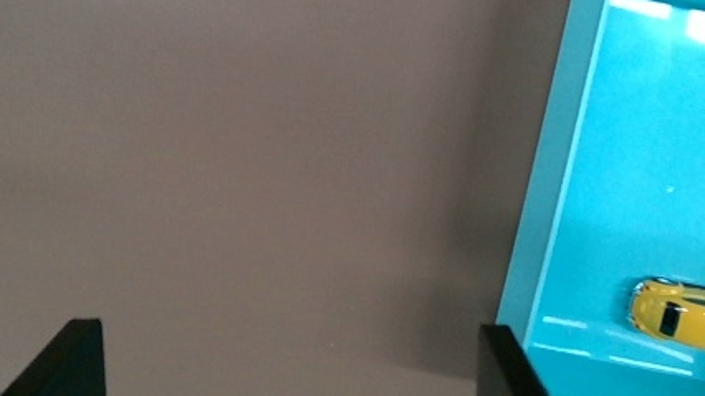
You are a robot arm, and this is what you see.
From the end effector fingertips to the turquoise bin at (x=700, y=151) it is 442 millimeters.
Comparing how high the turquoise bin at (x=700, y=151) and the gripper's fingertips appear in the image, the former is higher.
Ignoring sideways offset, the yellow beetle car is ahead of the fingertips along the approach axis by 298 millimeters.
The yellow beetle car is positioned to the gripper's right.
